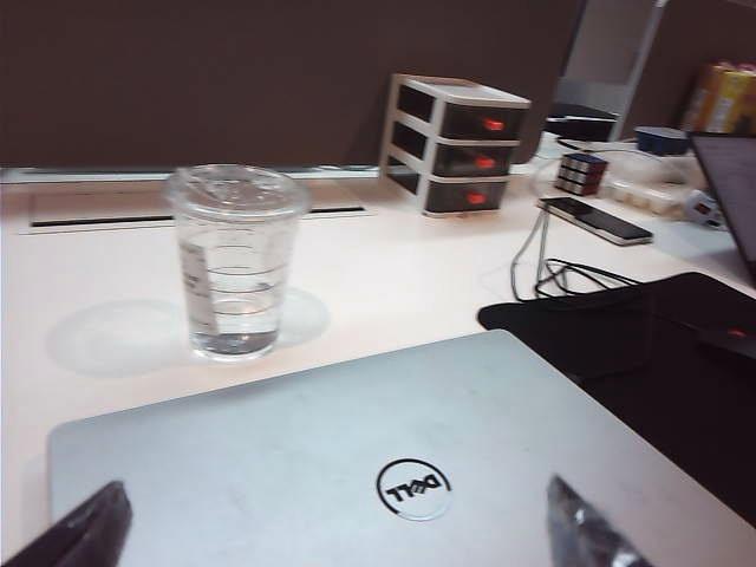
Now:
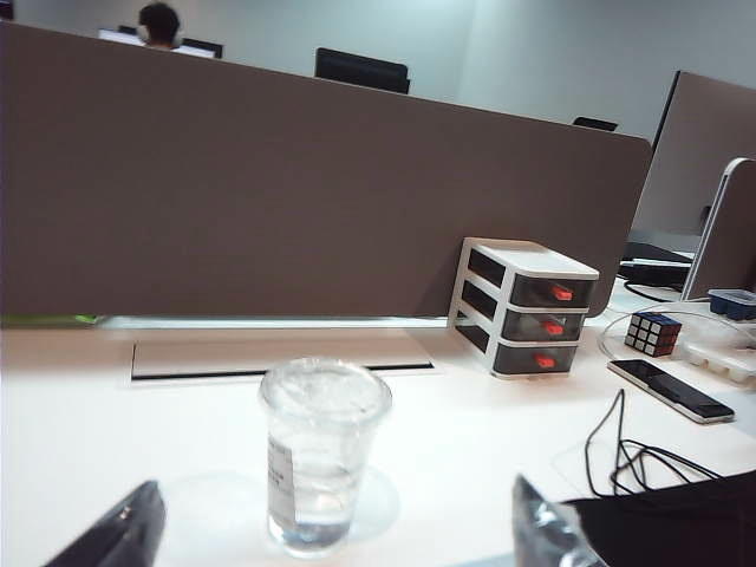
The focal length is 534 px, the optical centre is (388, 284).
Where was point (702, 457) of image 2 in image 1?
[621, 270]
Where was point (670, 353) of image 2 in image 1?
[596, 192]
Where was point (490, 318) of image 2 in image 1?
[421, 157]
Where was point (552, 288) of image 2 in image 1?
[483, 119]
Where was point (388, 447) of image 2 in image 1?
[317, 274]
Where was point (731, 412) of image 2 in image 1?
[649, 235]
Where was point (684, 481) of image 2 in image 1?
[603, 288]
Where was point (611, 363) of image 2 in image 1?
[539, 200]
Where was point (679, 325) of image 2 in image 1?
[606, 163]
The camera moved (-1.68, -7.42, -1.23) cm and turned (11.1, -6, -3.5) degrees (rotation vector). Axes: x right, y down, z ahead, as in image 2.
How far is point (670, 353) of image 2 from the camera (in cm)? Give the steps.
Same point in image 1: (596, 192)
Lens distortion: small
With the camera's turn undone = (596, 192) rotated by (-11.1, 6, 3.5) degrees = (663, 310)
Disparity in y = 310 - 353 = -43 px
Pixels from centre = 310 - 284 = 26 px
Depth = (focal length * move down - pixels from centre * move ahead) / disparity = (534 * (-7.42) - 26 * (-1.23)) / (-43) = (-3962.28 - (-31.98)) / (-43) = -3930.3 / (-43) = 91.4 cm
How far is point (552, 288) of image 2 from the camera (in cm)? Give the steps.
Same point in image 1: (483, 119)
Lens distortion: small
With the camera's turn undone = (483, 119) rotated by (-11.1, 6, 3.5) degrees = (544, 232)
Disparity in y = 232 - 288 = -56 px
Pixels from centre = 232 - 284 = -52 px
Depth = (focal length * move down - pixels from centre * move ahead) / disparity = (534 * (-7.42) - (-52) * (-1.23)) / (-56) = (-3962.28 - 63.96) / (-56) = -4026.24 / (-56) = 71.9 cm
